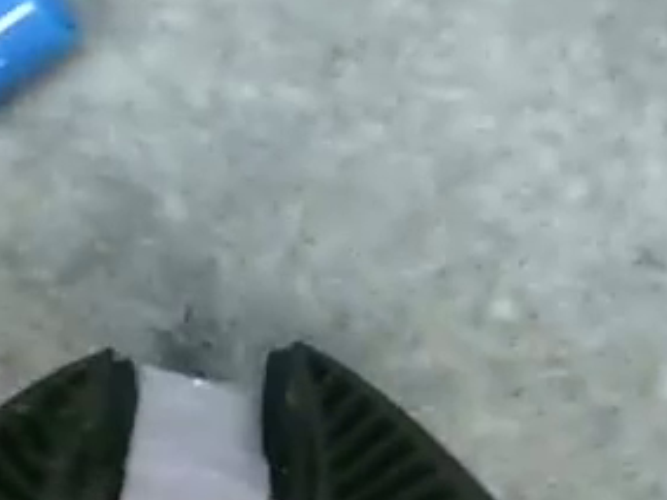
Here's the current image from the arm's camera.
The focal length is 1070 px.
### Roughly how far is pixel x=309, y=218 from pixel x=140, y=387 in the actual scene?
about 0.030 m

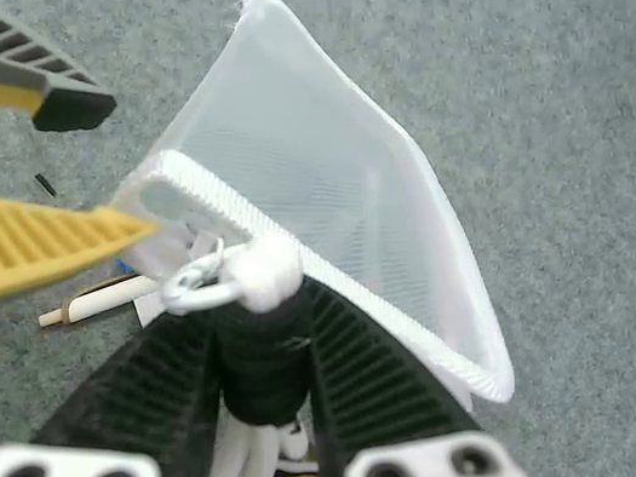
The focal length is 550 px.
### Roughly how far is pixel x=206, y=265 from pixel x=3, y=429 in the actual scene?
about 0.205 m

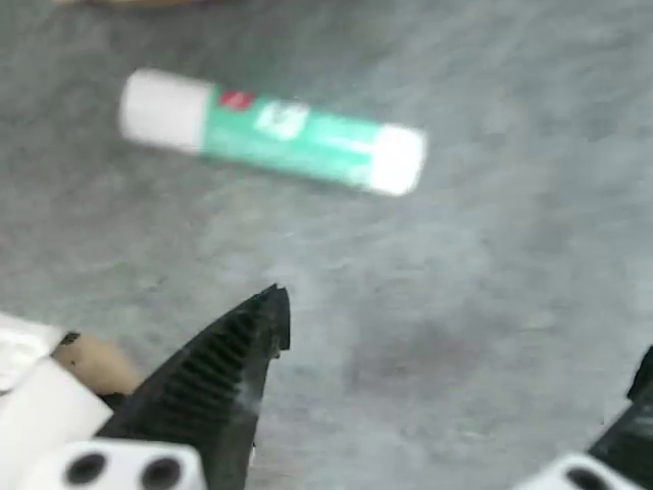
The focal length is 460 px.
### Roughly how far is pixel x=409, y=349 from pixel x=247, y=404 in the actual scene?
about 0.089 m

